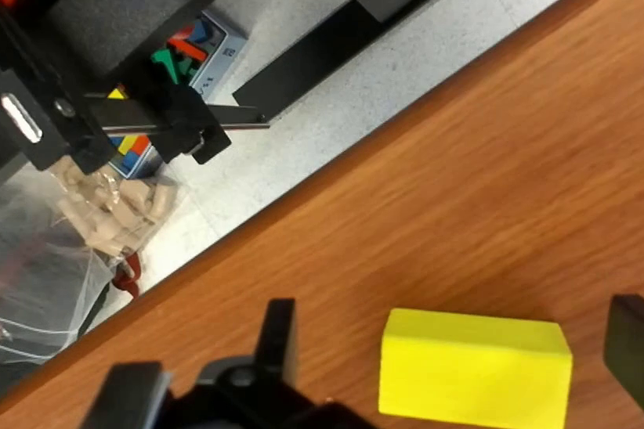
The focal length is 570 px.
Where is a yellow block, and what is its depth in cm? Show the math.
Pixel: (474, 369)
Edge pixels: (381, 359), (570, 380)
Span in the image = √((570 − 381)² + (380 − 359)²) = 190 px
Physical span ≈ 6.4 cm
Depth = focal length × physical span ÷ span in the image = 570 × 6.4 ÷ 190 = 19.2 cm
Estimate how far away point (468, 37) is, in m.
0.921
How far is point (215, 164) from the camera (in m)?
1.064
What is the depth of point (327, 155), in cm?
101.3
